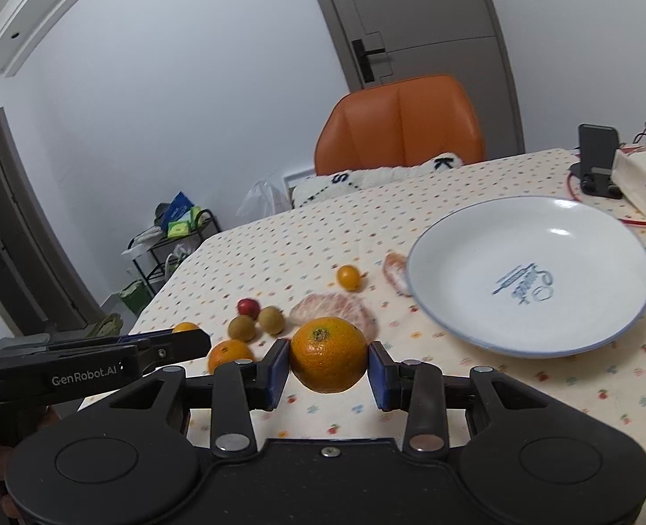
Q1. Say which is more distant from the camera: point [603, 278] or the white plate at [586, 241]. Reply in plain English.
A1. I'd go with the white plate at [586, 241].

Q2. In three-dimensional space, how far apart are the white plate at [586, 241] and point [266, 327]? Reply in plain English.
A2. roughly 30.8 cm

Q3. What's the depth to point [90, 139]? Reply in plain English.
A3. The depth is 175.5 cm.

Q4. Point [521, 177] and point [266, 327]: which of them is farther from the lens? Reply in plain English.
A4. Point [521, 177] is more distant.

